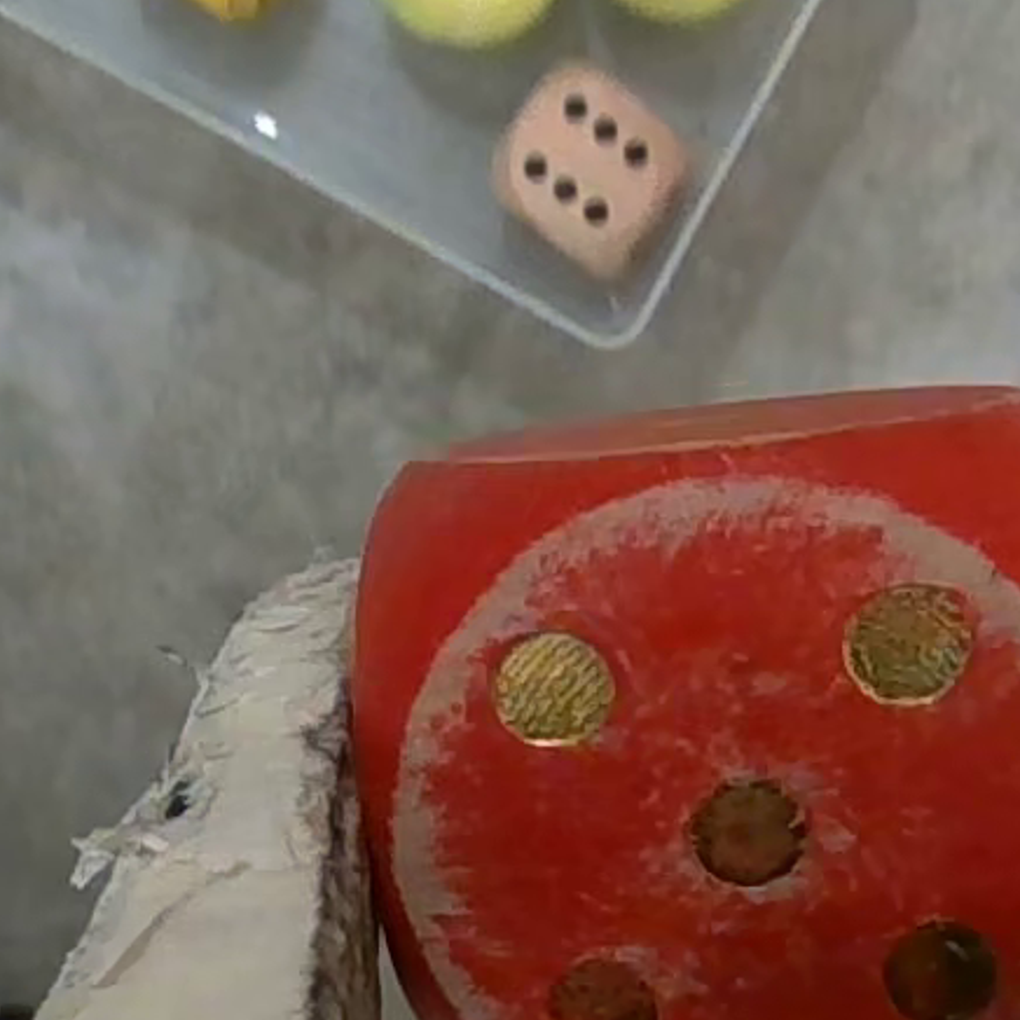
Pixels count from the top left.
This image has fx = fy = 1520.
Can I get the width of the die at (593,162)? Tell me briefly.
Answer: For the die at (593,162), the width is 5.4 cm.
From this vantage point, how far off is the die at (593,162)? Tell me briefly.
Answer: The camera sees the die at (593,162) at a depth of 45.0 cm.
